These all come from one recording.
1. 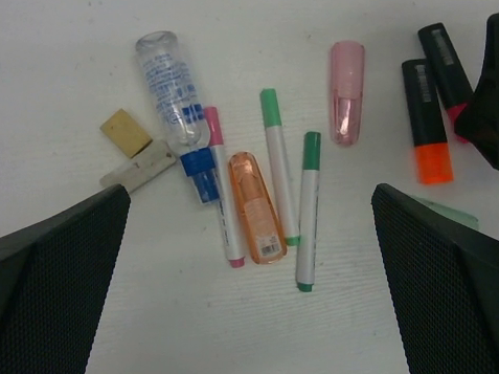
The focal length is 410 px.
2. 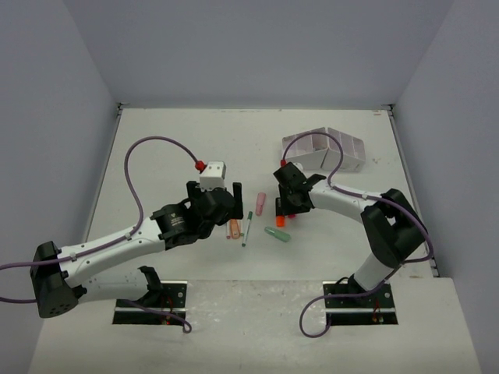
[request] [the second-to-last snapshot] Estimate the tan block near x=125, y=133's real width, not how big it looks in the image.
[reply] 0.023 m
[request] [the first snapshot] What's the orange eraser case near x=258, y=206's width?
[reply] 0.026 m
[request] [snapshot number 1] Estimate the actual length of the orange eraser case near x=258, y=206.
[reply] 0.086 m
